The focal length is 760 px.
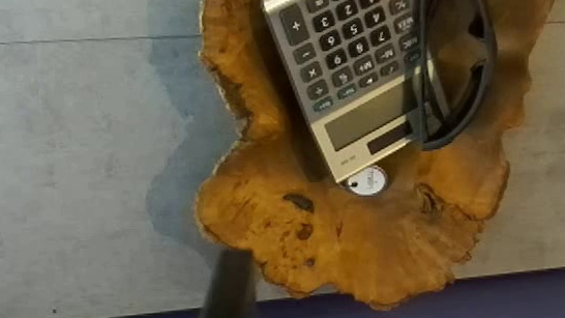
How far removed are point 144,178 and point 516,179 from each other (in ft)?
0.980

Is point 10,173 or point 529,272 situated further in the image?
point 529,272

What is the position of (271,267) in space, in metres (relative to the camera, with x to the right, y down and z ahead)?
(-0.008, 0.079, 0.546)

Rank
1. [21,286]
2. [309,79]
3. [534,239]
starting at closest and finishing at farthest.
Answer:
[309,79] → [21,286] → [534,239]

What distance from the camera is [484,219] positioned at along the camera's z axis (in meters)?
0.570

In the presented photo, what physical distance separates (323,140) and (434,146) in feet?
0.263

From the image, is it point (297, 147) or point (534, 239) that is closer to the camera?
point (297, 147)

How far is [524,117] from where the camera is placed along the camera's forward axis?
0.539 metres

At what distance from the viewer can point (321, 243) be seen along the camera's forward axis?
0.556 m

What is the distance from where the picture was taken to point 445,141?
1.750 ft

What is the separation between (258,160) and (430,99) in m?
0.129

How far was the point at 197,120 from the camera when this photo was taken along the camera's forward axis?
54.5 centimetres

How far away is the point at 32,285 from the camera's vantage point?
0.569 metres

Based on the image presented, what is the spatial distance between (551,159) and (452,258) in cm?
12.2

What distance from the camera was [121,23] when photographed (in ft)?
1.664

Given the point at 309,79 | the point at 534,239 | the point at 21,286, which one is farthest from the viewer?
the point at 534,239

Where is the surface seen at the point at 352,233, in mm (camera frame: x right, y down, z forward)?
(53, 56, 565)

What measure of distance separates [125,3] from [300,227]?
0.641 feet

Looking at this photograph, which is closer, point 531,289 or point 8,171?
point 8,171

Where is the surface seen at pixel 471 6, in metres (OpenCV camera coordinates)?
(0.127, -0.102, 0.509)

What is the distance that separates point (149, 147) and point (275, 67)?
0.110m

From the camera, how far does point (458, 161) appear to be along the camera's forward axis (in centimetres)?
55.6

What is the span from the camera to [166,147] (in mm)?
548
